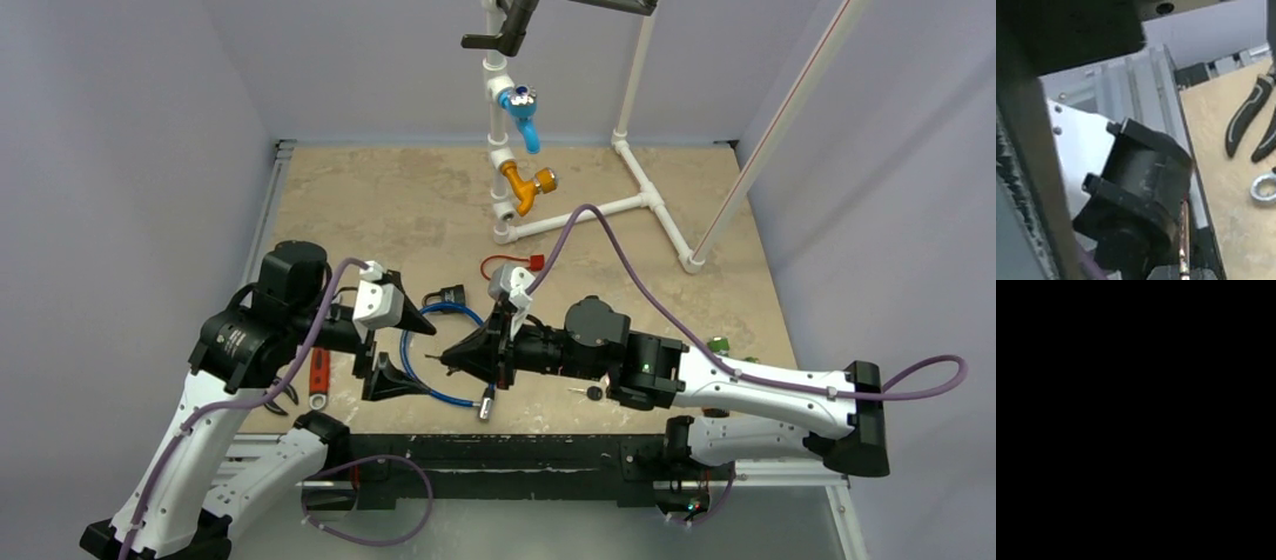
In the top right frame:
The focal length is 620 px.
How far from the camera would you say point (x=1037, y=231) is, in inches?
About 6.3 inches
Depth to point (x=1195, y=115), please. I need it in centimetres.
About 64.2 centimetres
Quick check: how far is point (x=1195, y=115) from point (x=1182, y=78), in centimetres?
About 8.2 centimetres
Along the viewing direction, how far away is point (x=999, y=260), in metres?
About 0.597 metres
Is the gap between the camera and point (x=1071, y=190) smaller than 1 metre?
Yes
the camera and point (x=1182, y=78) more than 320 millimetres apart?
Yes
